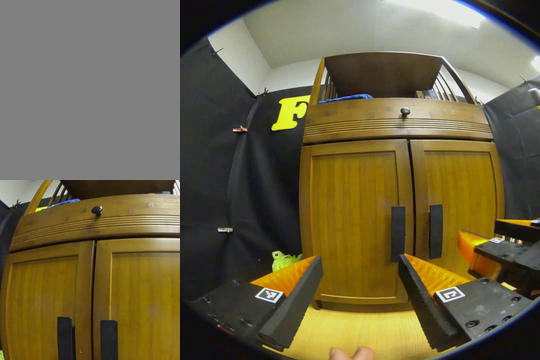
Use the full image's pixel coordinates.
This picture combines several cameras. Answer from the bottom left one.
* **sensor-to-spot at (47, 185) distance:** 59 cm
* **the spot at (99, 295) z distance from camera:** 29 cm
* **the spot at (35, 320) z-depth:** 33 cm
* **distance from camera to the spot at (153, 284):** 26 cm
* **relative depth the spot at (77, 277) wrt the spot at (126, 300):** 5 cm
